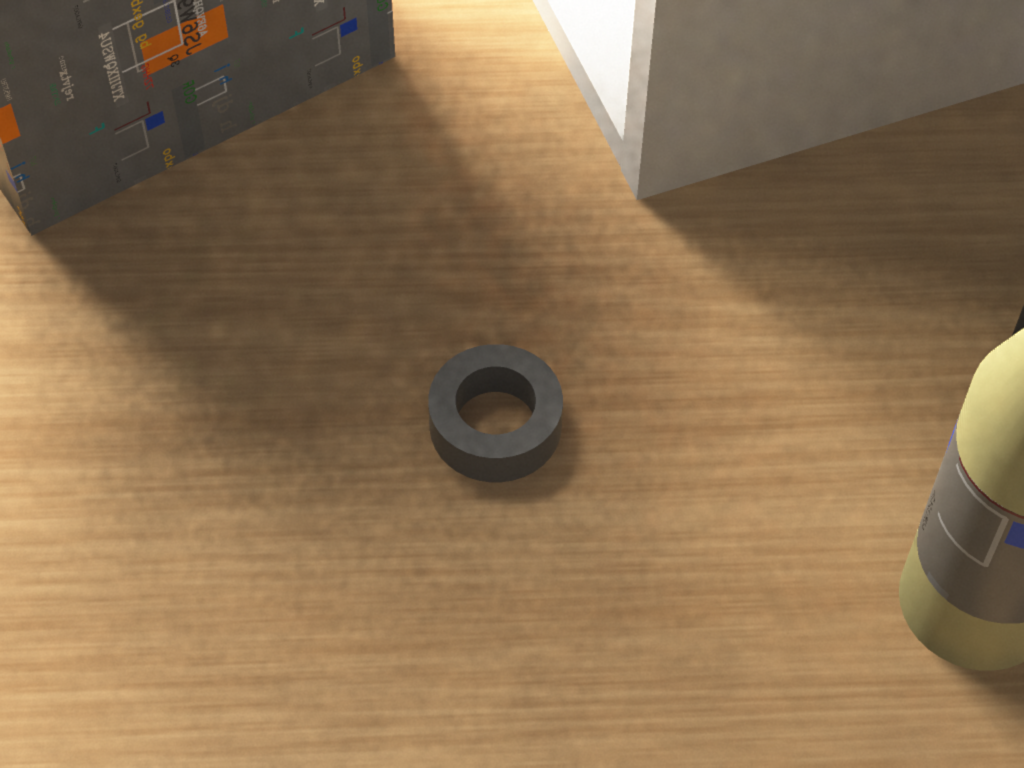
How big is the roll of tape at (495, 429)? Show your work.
Physical size ≈ 5.7 cm
Endpoints: (495, 344), (495, 481)
Apparent size = 481 - 344 = 137 px
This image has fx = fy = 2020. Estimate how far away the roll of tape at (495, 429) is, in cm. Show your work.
Depth = focal length × physical size / apparent size = 2020 × 5.7 / 137 = 84.0 cm
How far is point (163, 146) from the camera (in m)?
0.874
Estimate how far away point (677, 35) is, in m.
0.798
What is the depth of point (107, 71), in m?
0.820
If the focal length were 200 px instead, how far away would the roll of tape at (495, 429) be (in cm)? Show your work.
Depth = focal length × physical size / apparent size = 200 × 5.7 / 137 = 8.3 cm
